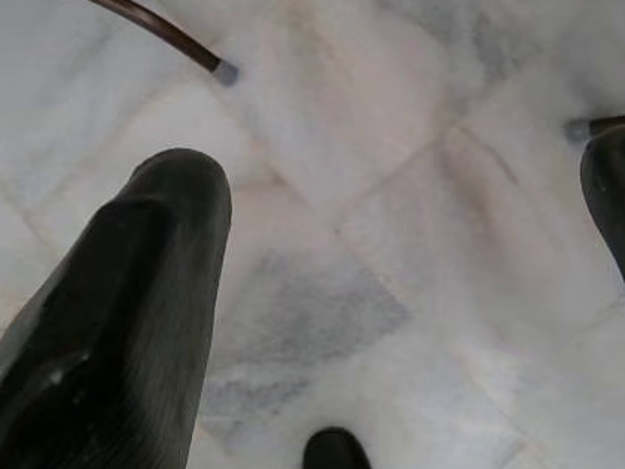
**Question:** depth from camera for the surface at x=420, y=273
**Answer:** 27.1 in

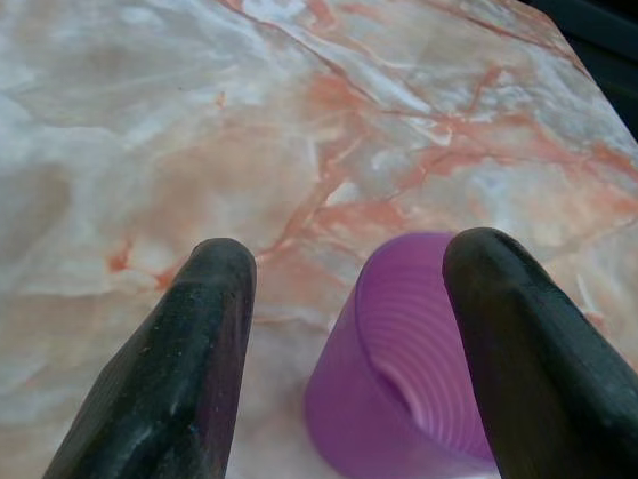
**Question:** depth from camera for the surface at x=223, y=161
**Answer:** 10.3 in

